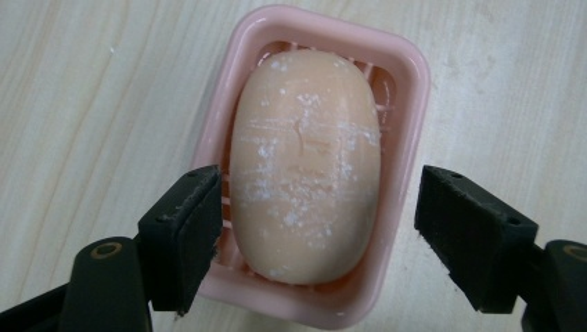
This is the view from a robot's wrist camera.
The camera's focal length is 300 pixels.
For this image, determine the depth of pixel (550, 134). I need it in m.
0.154 m
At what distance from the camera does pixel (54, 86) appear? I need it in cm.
15.2 cm
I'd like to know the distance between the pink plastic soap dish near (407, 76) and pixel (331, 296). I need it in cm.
9.5 cm
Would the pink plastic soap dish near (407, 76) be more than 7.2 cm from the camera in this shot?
Yes
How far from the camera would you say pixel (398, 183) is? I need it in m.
0.119 m
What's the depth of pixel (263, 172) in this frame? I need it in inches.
4.2 in
